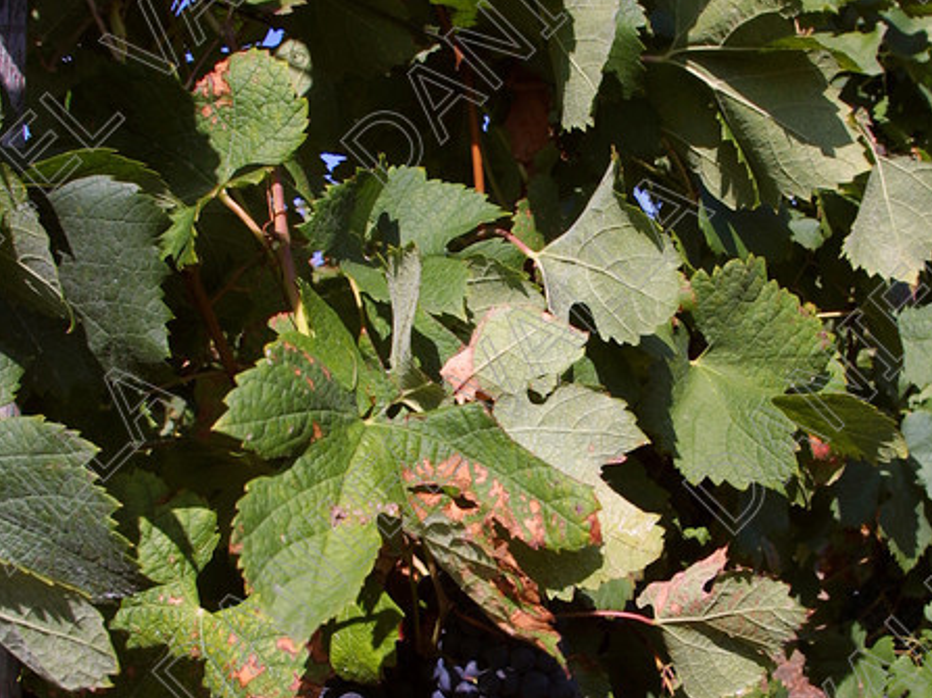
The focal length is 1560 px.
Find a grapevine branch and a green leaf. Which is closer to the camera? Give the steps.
Grapevine branch: pixel (284, 242), depth ≈ 65.1 cm
Green leaf: pixel (743, 378), depth ≈ 83.0 cm
Comparison: 65.1 < 83.0
Closer: grapevine branch
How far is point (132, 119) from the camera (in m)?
0.634
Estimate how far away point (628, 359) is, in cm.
81.3
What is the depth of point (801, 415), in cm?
80.4
